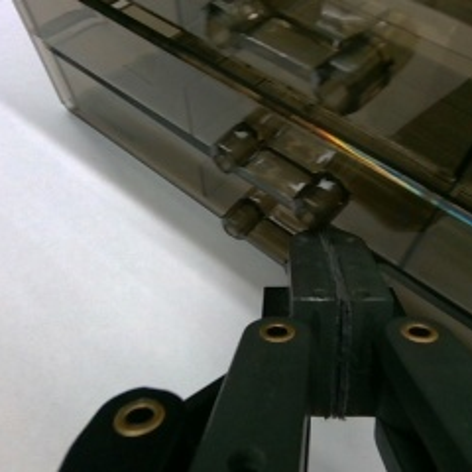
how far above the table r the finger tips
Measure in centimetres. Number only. 3.6
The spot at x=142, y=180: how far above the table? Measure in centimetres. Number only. 0.0
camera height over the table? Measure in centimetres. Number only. 13.4
